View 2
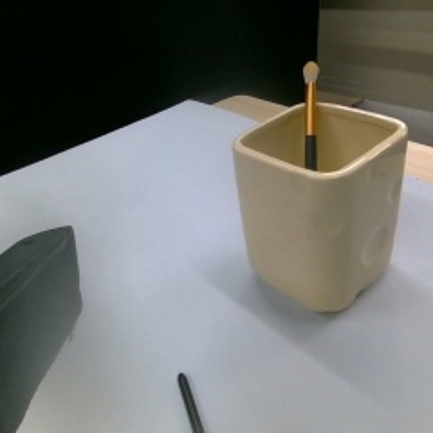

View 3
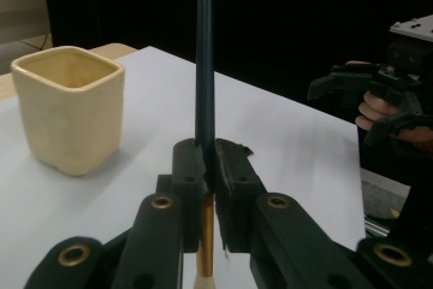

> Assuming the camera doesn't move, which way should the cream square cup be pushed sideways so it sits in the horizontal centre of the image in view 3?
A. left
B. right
B.
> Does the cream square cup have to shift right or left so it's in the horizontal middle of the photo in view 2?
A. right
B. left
B.
